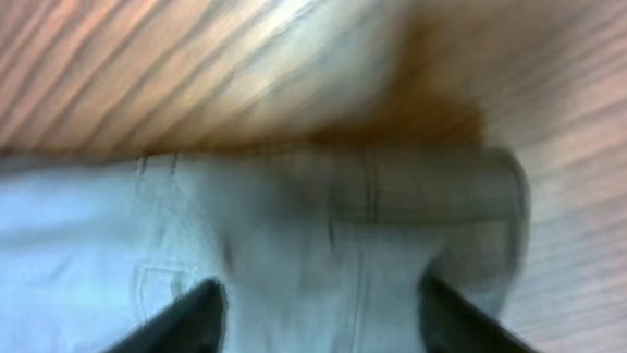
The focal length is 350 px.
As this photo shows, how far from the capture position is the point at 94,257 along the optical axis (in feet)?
0.447

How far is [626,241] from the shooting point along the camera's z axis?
107mm

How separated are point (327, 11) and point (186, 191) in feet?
0.234

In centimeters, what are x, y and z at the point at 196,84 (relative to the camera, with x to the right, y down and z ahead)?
(-3.8, -3.0, 11.6)

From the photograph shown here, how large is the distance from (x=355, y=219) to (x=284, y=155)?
0.099 ft

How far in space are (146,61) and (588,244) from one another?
155 mm

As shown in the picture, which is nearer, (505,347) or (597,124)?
(505,347)

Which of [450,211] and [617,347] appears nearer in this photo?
[450,211]

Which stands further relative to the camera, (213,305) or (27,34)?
(27,34)

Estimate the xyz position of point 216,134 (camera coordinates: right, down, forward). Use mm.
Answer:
(-34, -15, 123)

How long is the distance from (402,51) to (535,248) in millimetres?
78

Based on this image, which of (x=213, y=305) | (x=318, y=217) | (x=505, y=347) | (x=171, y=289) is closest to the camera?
(x=505, y=347)

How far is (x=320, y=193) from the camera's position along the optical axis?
106mm

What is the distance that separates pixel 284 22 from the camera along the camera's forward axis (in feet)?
0.335

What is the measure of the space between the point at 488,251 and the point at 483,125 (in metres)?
0.037

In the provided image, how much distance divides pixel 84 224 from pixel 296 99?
0.301 feet

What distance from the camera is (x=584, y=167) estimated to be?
0.331 ft

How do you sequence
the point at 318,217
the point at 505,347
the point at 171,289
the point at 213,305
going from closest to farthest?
the point at 505,347 < the point at 213,305 < the point at 318,217 < the point at 171,289

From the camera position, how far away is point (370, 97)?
0.106 meters

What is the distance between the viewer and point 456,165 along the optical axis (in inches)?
3.94

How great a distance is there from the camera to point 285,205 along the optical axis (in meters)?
0.110

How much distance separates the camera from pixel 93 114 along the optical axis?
13.0cm

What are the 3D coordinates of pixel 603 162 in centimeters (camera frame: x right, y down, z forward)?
(8.4, -0.4, 9.9)
